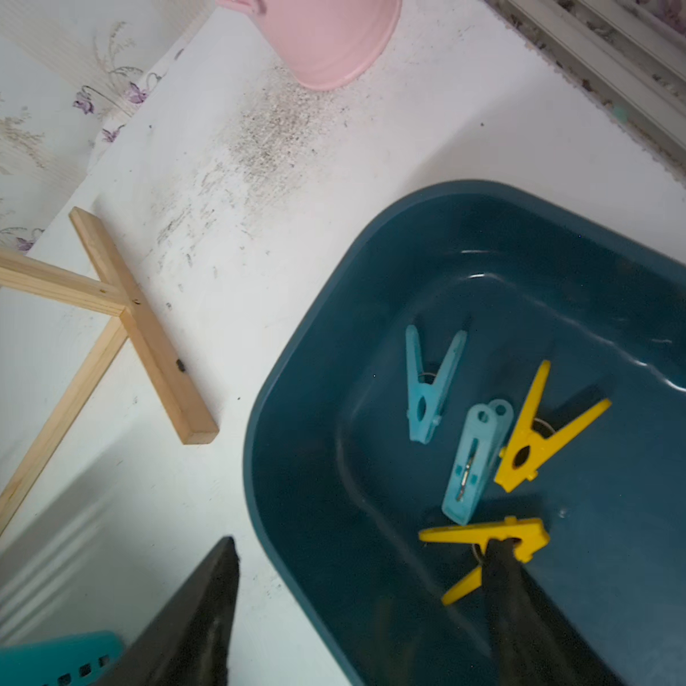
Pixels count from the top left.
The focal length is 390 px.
Q: Suppose you drive the end effector forward by 21 inches. Would you still come up short of the pink cup?
A: no
Q: What left/right and up/down correction puts the pink cup dead ahead of the jaws? Say it as you would aloud.
A: one inch left, six inches up
Q: Tell me if the tool tip is pointed at the blue pin seen at x=426, y=394 with no more than 0.85 inches of miss.
A: no
Q: Estimate how much forward motion is left before the fingertips come level with the blue pin seen at x=426, y=394. Say it as you would aloud.
A: four inches
